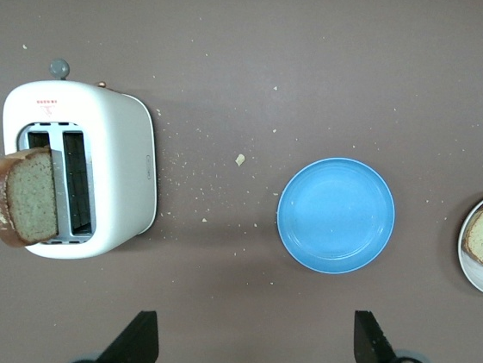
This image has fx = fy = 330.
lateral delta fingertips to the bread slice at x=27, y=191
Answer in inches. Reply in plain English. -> Laterally, the bread slice at x=27, y=191 lies away from the gripper tips by 10.5 inches left.
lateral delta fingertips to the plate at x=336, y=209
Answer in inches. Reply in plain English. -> Laterally, the plate at x=336, y=209 lies away from the gripper tips by 4.3 inches right.
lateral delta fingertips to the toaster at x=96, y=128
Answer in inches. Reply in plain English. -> Laterally, the toaster at x=96, y=128 lies away from the gripper tips by 8.2 inches left.
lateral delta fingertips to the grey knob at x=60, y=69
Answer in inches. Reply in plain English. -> Laterally, the grey knob at x=60, y=69 lies away from the gripper tips by 10.2 inches left.
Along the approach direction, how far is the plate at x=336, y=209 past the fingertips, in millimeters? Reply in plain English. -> For the fingertips to be even with the plate at x=336, y=209, the arm must advance 415 millimeters.
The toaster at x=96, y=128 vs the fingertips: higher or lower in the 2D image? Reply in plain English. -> In the 2D image, the toaster at x=96, y=128 appears higher than the fingertips.
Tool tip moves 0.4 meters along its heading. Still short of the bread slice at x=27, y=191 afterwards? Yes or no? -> no
